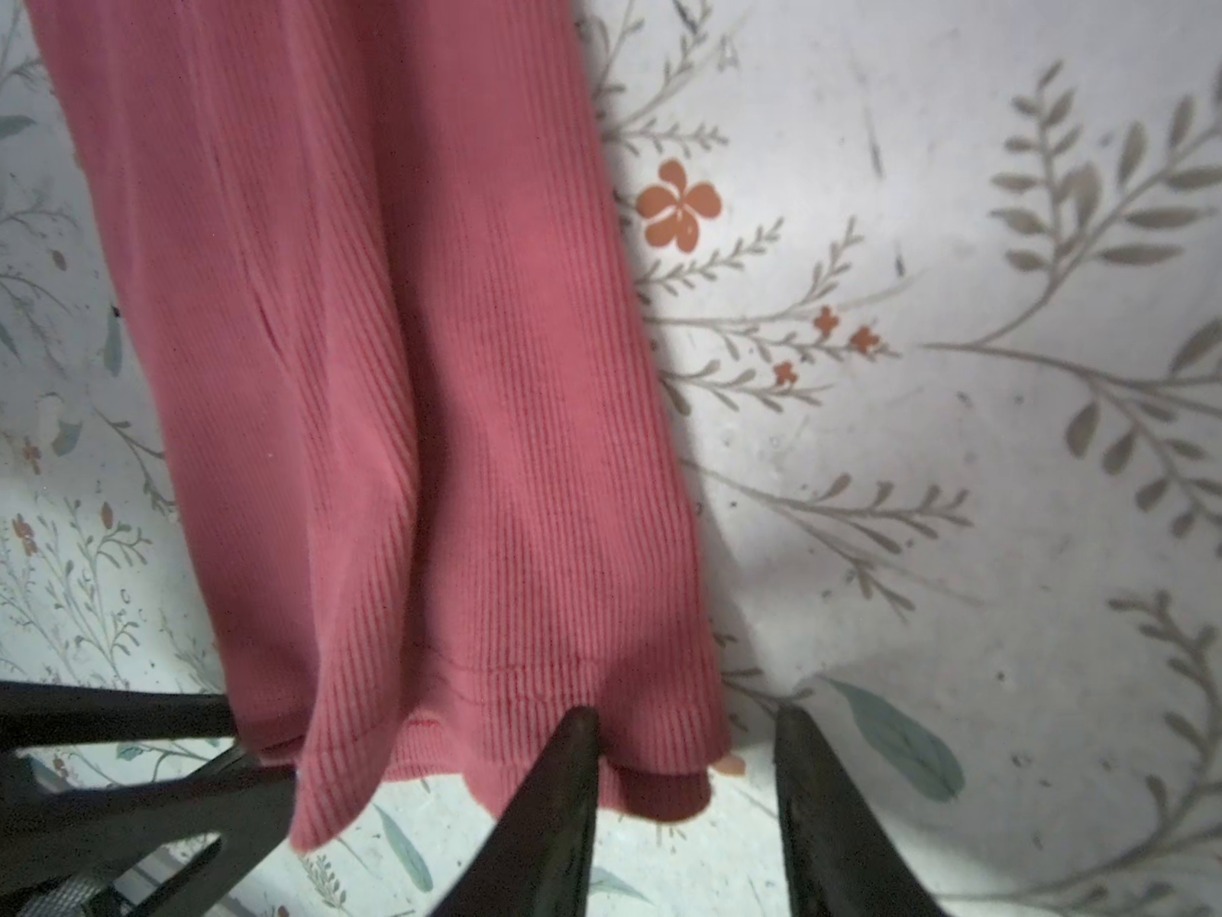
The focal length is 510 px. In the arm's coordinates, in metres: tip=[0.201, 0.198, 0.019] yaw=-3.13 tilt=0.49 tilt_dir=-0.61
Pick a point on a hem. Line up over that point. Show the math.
Hem: at (666, 737)
Where the gripper would land: (690, 741)
Error right in the picture ≈ -0.004 m
Error up in the picture ≈ 0.000 m
Picture right, in the arm's axes = (cos(yaw), sin(yaw)) = (cos(-3.13), sin(-3.13)) = (-1.000, -0.012)
Picture up, in the arm's axes = (-sin(yaw), cos(yaw)) = (0.012, -1.000)
Move = error right × picture right + error up × picture up = -0.004 × (-1.000, -0.012) + 0.000 × (0.012, -1.000) = (0.004, 0.000) m
Goal = tip + move = (0.201, 0.198) + (0.004, 0.000) = (0.205, 0.198) m
Length of the move = √(0.004² + 0.000²) = 0.004 m
Lined up before the move (within 0.02 m)? 0.004 < 0.02, so yes
